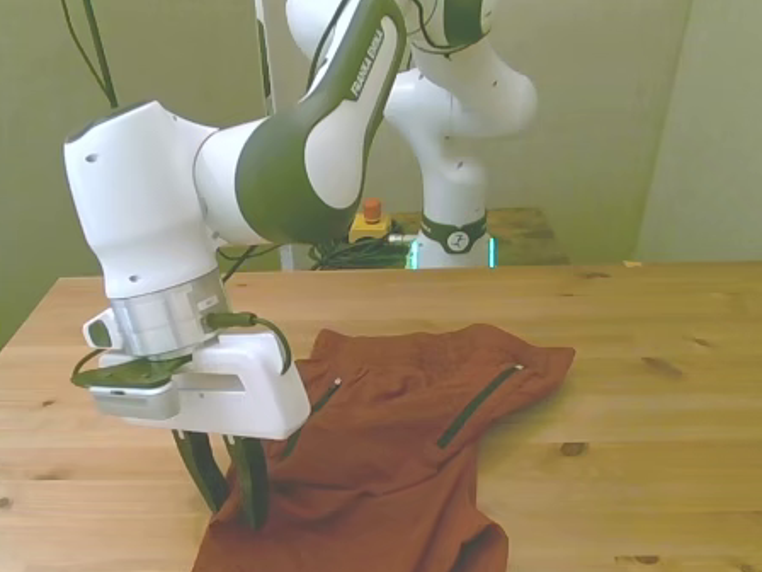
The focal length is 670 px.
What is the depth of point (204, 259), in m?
0.51
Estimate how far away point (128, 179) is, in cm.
46.1
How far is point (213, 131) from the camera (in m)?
0.55
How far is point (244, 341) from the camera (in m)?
0.49
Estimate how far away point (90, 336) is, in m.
0.55
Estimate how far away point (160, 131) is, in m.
0.47
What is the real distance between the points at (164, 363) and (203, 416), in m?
0.05
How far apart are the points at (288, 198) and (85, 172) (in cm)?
13.9
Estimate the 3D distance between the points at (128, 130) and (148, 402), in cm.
22.6
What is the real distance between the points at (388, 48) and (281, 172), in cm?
18.2
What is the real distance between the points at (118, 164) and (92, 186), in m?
0.02
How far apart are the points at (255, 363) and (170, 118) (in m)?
0.19
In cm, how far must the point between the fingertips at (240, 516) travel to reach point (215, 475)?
4.2
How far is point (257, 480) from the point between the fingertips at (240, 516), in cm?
5.3
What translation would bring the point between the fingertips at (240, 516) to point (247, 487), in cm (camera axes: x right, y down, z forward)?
1.2, -3.5, -4.0
